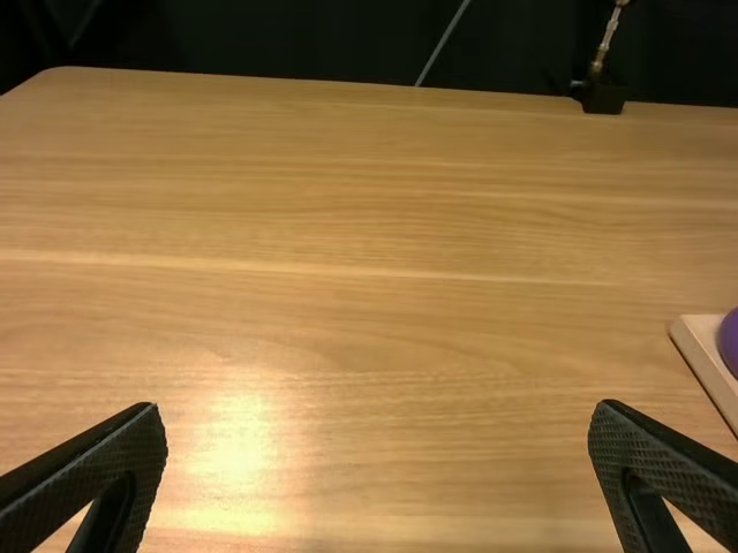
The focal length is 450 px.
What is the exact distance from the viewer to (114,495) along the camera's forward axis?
6.6 centimetres

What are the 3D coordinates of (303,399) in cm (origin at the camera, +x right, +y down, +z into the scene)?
(-3.6, 6.6, 23.7)

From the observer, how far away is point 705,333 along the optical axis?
0.861 feet

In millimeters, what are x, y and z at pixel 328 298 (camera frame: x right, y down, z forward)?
(-29, 16, 292)

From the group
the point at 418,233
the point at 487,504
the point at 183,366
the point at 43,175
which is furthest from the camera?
the point at 43,175

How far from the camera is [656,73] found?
2.055ft

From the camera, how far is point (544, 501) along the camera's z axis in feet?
0.67

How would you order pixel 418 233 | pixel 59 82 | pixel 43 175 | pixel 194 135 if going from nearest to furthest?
pixel 418 233
pixel 43 175
pixel 194 135
pixel 59 82

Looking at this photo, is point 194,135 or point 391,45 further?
point 391,45

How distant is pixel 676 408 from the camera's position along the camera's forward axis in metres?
0.25

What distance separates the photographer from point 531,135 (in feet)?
1.60

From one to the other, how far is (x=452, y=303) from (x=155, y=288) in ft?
0.63

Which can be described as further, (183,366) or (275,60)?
(275,60)

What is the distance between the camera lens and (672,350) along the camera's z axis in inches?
10.87

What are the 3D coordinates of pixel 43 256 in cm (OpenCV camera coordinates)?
(-22.6, -1.2, 30.6)

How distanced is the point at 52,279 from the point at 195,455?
170 millimetres

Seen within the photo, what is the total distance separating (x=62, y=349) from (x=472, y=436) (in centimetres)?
23.0

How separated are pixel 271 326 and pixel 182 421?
0.238ft

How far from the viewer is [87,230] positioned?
32.8 centimetres

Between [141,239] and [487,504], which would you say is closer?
[487,504]

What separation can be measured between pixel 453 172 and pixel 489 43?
29.4cm

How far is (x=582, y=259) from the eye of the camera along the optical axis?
336 millimetres

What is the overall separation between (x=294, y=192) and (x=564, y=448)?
10.74 inches
